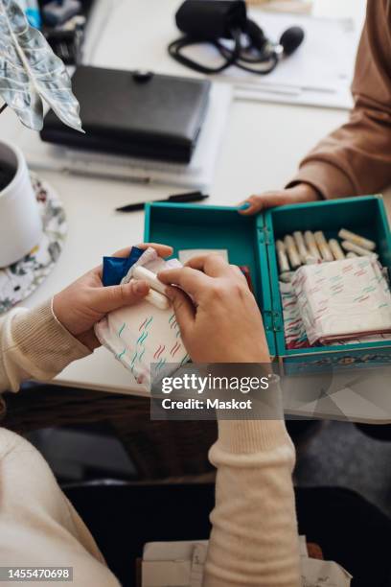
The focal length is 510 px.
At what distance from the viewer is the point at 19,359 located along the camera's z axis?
59 cm

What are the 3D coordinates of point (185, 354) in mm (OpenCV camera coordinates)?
(-11, 64, 530)

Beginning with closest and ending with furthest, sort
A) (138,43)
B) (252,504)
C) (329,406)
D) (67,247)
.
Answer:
(252,504), (329,406), (67,247), (138,43)

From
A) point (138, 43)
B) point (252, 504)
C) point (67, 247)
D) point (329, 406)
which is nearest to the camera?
point (252, 504)

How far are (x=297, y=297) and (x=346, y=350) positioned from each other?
10cm

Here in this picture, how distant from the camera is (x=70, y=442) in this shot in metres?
1.20

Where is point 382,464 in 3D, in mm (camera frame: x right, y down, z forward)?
(426, 389, 1155)

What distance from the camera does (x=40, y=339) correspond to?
1.94ft

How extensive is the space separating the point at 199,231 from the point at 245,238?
0.22 feet

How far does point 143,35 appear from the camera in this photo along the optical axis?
1.04 metres

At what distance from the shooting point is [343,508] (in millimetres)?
670

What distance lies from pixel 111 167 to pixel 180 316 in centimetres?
38

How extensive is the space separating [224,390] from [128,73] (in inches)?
23.3

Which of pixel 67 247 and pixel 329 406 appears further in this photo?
pixel 67 247

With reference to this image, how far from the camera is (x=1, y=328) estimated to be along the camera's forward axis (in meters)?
0.60

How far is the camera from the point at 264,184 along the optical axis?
31.7 inches

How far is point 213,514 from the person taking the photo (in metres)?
0.52

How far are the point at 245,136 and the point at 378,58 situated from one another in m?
0.24

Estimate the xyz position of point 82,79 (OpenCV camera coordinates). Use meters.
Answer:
(-0.19, -0.36, 0.86)

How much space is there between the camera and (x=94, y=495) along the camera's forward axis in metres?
0.69

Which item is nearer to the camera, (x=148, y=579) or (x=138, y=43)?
(x=148, y=579)

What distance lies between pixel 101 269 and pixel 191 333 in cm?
15
